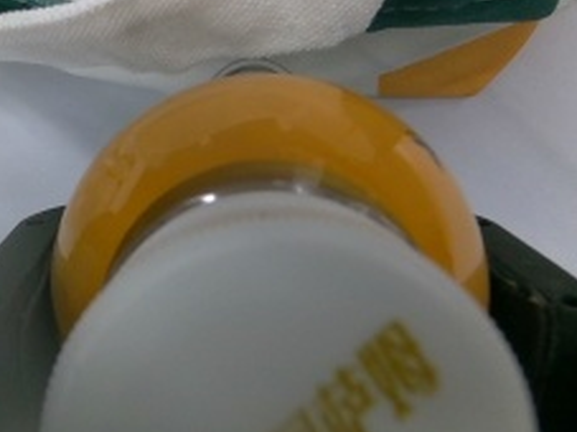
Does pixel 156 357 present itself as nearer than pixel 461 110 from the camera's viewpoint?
Yes

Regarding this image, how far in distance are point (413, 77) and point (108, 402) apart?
0.547 ft

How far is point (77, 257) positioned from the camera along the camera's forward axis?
75 mm

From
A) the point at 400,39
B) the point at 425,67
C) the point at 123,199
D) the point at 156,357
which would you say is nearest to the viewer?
the point at 156,357

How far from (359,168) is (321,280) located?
0.028 metres

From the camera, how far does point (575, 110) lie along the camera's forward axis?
0.209 m

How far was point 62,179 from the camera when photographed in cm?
19.8

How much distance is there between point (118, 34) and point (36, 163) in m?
0.125

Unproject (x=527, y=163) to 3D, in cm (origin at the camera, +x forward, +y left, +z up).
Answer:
(21.0, -8.3, 1.9)

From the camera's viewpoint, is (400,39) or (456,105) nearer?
(400,39)

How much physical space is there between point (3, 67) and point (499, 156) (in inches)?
7.23

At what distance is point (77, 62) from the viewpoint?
105mm

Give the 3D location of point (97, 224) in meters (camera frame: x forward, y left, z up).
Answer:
(0.074, 0.027, -0.001)

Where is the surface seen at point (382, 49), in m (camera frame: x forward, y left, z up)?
(0.152, -0.024, 0.044)

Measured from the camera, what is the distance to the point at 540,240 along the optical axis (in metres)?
0.213

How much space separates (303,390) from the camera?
0.053 metres

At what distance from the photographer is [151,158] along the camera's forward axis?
74 mm

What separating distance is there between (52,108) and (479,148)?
15.6 cm

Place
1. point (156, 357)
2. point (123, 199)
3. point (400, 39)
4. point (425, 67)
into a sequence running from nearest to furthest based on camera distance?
1. point (156, 357)
2. point (123, 199)
3. point (400, 39)
4. point (425, 67)

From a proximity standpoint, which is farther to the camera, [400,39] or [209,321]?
[400,39]

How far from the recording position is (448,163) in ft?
0.683

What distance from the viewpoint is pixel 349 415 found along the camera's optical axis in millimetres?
54
